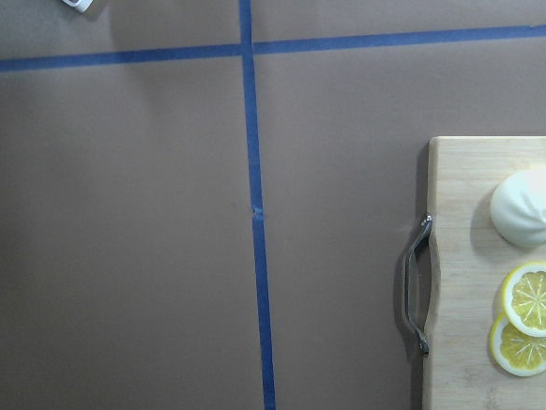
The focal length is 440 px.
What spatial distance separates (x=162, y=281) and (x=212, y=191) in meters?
0.09

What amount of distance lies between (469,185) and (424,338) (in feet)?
0.43

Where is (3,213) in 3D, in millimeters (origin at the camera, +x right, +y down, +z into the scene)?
(-229, 7, 367)

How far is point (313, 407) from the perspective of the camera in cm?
37.6

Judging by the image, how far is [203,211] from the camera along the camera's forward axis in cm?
36.8

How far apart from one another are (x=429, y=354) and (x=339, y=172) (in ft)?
0.55

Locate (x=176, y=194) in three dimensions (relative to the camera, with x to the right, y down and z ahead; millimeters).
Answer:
(-81, -9, 367)

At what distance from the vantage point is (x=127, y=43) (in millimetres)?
360

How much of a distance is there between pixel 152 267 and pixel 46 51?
0.20 m

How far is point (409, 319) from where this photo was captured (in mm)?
366

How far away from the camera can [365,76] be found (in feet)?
1.19

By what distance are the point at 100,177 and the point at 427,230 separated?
274 mm

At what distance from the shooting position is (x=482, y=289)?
1.166 ft

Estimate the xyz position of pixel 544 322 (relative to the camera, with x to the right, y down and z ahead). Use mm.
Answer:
(217, 94, 349)

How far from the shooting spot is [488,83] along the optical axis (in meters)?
0.36

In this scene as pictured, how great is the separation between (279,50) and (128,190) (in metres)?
0.17

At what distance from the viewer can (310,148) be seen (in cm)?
36.5

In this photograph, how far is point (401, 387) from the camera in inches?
14.78
